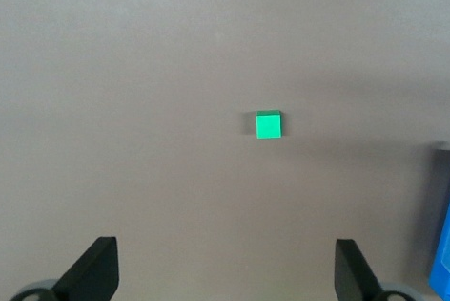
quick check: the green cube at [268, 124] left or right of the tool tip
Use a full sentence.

The green cube at [268, 124] is positioned to the gripper's right.

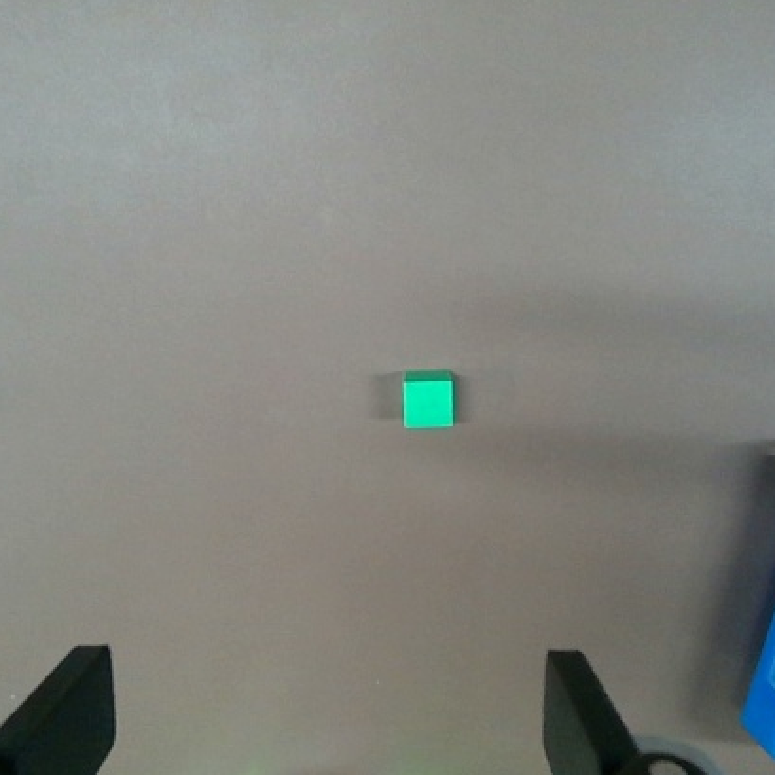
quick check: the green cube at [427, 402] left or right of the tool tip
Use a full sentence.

The green cube at [427, 402] is positioned to the gripper's right.

